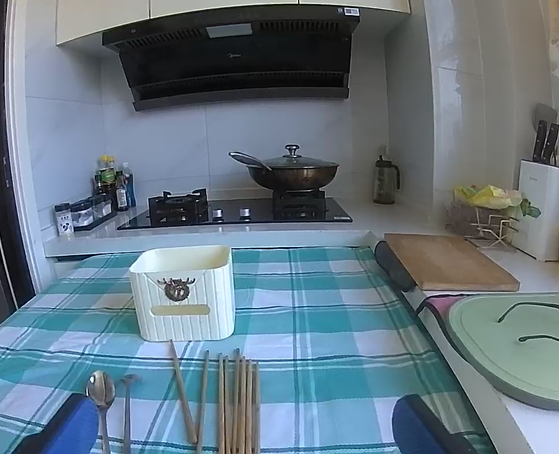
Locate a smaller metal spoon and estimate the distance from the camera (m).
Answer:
[126, 421], 0.349 m

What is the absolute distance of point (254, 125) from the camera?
4.857ft

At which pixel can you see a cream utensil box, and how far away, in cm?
(183, 292), 52.2 cm

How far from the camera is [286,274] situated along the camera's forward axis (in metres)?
0.82

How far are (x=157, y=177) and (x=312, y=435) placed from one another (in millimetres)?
1390

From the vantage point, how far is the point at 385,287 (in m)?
0.73

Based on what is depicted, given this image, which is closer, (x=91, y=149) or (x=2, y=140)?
(x=2, y=140)

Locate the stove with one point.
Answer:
(239,210)

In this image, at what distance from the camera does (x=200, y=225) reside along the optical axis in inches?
42.28

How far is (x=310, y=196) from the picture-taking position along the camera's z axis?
1.21 meters

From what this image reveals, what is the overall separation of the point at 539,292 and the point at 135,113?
1.58 metres

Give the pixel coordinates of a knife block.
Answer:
[547, 207]

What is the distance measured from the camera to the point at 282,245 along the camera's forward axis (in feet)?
3.26

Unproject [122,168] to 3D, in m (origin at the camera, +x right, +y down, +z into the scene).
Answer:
(-0.676, -0.276, 1.456)

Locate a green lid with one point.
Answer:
[551, 346]

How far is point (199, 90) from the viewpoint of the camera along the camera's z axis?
1.35m

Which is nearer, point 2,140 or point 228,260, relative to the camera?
point 228,260

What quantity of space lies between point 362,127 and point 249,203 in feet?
1.95

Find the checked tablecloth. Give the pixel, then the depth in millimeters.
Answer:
(337, 352), 511 millimeters

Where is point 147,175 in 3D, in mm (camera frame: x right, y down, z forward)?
(-583, -247, 1520)

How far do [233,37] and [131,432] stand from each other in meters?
1.28

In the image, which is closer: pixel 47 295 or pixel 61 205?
pixel 47 295

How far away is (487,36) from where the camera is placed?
0.87 m
